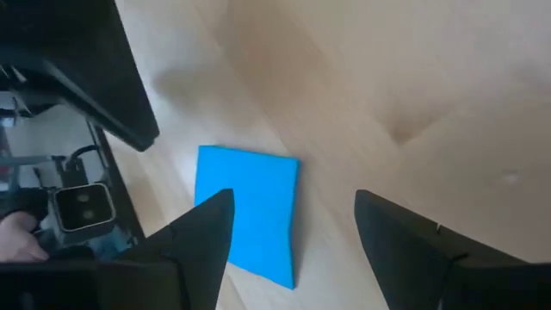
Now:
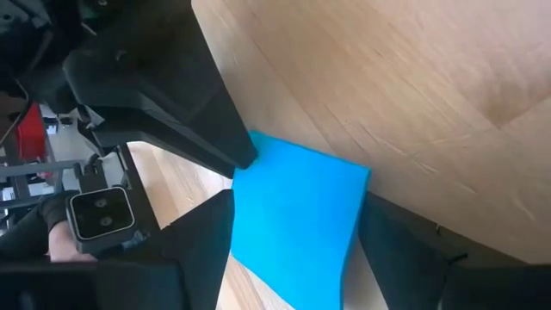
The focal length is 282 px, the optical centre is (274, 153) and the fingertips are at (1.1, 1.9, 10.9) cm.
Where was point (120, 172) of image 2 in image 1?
[100, 169]
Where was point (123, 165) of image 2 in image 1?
[104, 163]
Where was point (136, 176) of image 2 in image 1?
[117, 174]
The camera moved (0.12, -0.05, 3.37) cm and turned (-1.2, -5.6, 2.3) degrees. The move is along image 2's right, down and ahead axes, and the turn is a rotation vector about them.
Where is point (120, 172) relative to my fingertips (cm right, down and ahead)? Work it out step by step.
Match in image 1: (100, 169)
Lens distortion: small
Without the rotation = (100, 169) rotated by (1.2, 5.6, -2.3) degrees = (137, 168)
Disparity in x = 137 - 120 = 17 px
Pixels from centre = 137 - 274 = -137 px
Depth = (focal length * move right - pixels from centre * move ahead) / disparity = (282 * 0.12 - (-137) * 3.37) / 17 = (33.84 - (-461.69)) / 17 = 495.53 / 17 = 29.1 cm
Right of the camera ~ -16.0 cm
Down from the camera ~ 2.0 cm
From the fingertips = (right, down, depth) - fingertips = (-16.0, 2.0, 29.1) - (1.1, 1.9, 10.9) = (-17.1, 0.1, 18.2) cm
Between the fingers? no
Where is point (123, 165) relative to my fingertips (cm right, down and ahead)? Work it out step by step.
Match in image 1: (104, 163)
Lens distortion: small
Without the rotation = (104, 163) rotated by (1.2, 5.6, -2.3) degrees = (140, 163)
Disparity in x = 140 - 123 = 17 px
Pixels from centre = 140 - 274 = -134 px
Depth = (focal length * move right - pixels from centre * move ahead) / disparity = (282 * 0.12 - (-134) * 3.37) / 17 = (33.84 - (-451.58)) / 17 = 485.42 / 17 = 28.6 cm
Right of the camera = (x - centre x) * depth / focal length = (123 - 274) * 28.6 / 282 = -15.3 cm
Down from the camera = (y - centre y) * depth / focal length = (165 - 153) * 28.6 / 282 = 1.2 cm
From the fingertips = (right, down, depth) - fingertips = (-15.3, 1.2, 28.6) - (1.1, 1.9, 10.9) = (-16.4, -0.7, 17.7) cm
Between the fingers? no
